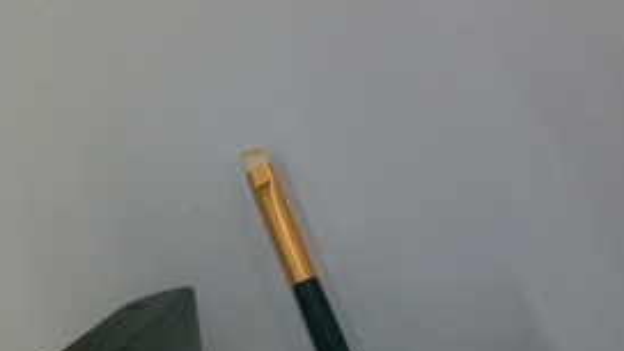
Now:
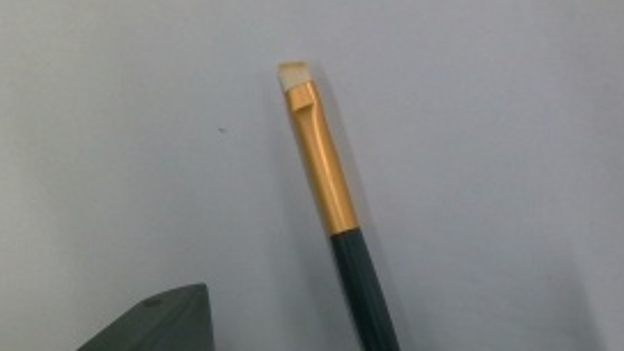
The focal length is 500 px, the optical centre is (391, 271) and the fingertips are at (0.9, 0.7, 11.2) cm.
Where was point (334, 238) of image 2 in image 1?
[295, 287]
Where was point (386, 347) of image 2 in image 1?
out of view
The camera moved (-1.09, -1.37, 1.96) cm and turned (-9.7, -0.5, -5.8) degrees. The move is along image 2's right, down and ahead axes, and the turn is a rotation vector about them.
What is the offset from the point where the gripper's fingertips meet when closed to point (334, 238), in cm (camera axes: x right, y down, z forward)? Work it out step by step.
In image 1: (295, 287)
Lens distortion: small
With the camera's turn undone = (295, 287) rotated by (9.7, 0.5, 5.8) degrees = (302, 192)
Parallax in y = 192 - 238 = -46 px
Pixels from centre = 192 - 271 = -79 px
Depth = (focal length * move down - pixels from centre * move ahead) / parallax = (500 * (-1.37) - (-79) * 1.96) / (-46) = (-685 - (-154.84)) / (-46) = -530.16 / (-46) = 11.5 cm
Right of the camera = (x - centre x) * depth / focal length = (334 - 391) * 11.5 / 500 = -1.3 cm
Down from the camera = (y - centre y) * depth / focal length = (238 - 271) * 11.5 / 500 = -0.8 cm
Offset = (right, down, depth) - fingertips = (-1.3, -0.8, 11.5) - (0.9, 0.7, 11.2) = (-2.2, -1.5, 0.3) cm
Between the fingers? maybe
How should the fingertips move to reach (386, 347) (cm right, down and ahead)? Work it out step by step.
In image 1: out of view, so can't triangulate
Depth: about 11.8 cm
Right of the camera = (x - centre x) * depth / focal length = (386 - 391) * 11.8 / 500 = -0.1 cm
Down from the camera = (y - centre y) * depth / focal length = (347 - 271) * 11.8 / 500 = 1.8 cm
Offset = (right, down, depth) - fingertips = (-0.1, 1.8, 11.8) - (0.9, 0.7, 11.2) = (-1.0, 1.1, 0.6) cm
Between the fingers? maybe
